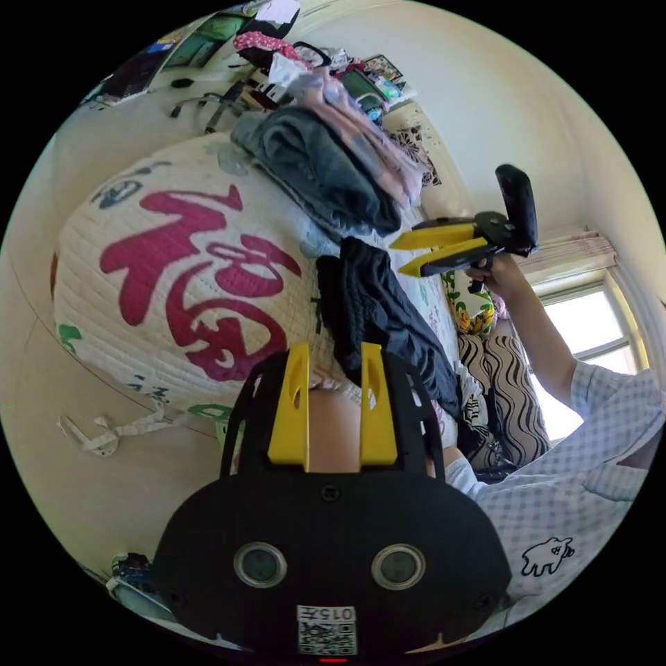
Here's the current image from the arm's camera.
- Range to the spot at <162, 315>?
- 12.3 cm
- Range to the spot at <257, 206>?
- 20.9 cm
- Range to the spot at <443, 344>?
- 89.9 cm
- Range to the spot at <302, 232>?
- 28.5 cm
- Range to the spot at <440, 329>?
- 89.5 cm
- Range to the spot at <449, 328>?
- 126.0 cm
